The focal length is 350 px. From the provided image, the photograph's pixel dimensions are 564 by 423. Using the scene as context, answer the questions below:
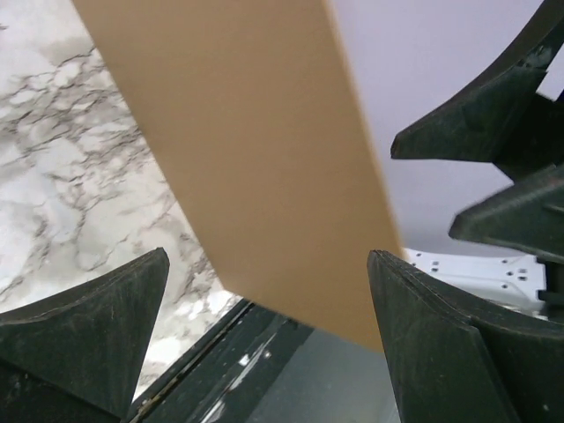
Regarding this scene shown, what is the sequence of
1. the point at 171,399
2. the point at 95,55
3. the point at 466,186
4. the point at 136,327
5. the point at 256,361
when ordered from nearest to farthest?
the point at 136,327, the point at 95,55, the point at 171,399, the point at 256,361, the point at 466,186

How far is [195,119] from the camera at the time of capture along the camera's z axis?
305 millimetres

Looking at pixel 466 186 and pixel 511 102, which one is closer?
pixel 511 102

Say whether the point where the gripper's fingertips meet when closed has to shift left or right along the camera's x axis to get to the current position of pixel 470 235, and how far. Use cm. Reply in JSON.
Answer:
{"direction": "right", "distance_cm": 8.8}

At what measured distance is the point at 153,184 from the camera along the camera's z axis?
1.320 ft

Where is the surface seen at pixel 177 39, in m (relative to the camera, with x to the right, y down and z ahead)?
(-0.083, -0.137, 0.266)

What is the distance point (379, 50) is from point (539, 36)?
0.548 m

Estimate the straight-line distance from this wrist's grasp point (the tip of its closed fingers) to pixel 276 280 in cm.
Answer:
22.0

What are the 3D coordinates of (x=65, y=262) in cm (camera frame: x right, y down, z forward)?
(-20.9, 4.4, 32.7)

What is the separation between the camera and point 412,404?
0.330ft

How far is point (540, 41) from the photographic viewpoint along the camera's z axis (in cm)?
18.4

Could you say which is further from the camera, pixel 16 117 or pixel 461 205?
pixel 461 205

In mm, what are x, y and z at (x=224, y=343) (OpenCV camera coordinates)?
(-81, 173, 466)

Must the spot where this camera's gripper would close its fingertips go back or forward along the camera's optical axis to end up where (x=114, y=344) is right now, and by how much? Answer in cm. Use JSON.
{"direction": "back", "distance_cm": 4.9}

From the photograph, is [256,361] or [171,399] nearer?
[171,399]

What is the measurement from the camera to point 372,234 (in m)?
0.235

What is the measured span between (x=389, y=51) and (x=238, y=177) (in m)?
0.528

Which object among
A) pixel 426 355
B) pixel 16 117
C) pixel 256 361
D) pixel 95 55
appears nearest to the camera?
pixel 426 355

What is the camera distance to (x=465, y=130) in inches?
8.32

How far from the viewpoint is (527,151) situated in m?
0.209

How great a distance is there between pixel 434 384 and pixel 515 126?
0.196 meters

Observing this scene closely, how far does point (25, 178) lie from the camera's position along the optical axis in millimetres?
307

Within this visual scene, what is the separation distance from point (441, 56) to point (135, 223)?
59.9 centimetres

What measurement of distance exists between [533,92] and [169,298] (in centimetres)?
38.9

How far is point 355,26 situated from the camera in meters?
0.683

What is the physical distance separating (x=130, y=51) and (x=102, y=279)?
0.289 meters

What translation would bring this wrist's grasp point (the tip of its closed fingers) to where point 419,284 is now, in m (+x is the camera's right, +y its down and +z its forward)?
(0.046, 0.002, -0.047)
